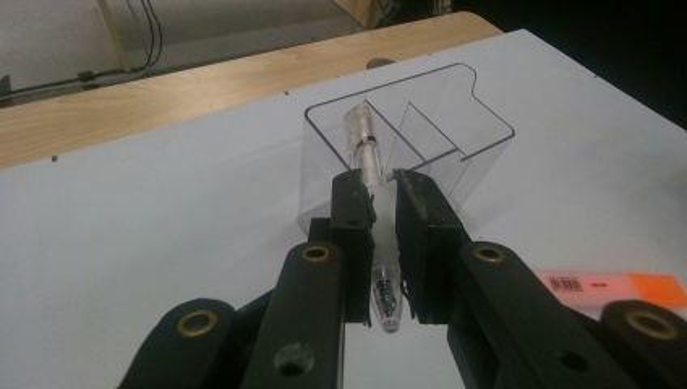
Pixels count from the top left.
(1) Between the point at [653, 232] and the point at [567, 98], which is at greater depth?
Solution: point at [567, 98]
(2) Distance from camera to the point at [355, 359]: does it exceed 40cm? Write 1 for yes and 0 for no.
Solution: 0
(3) Which is nearer to the camera, would you say: the point at [258, 315] or the point at [98, 65]?
Solution: point at [258, 315]
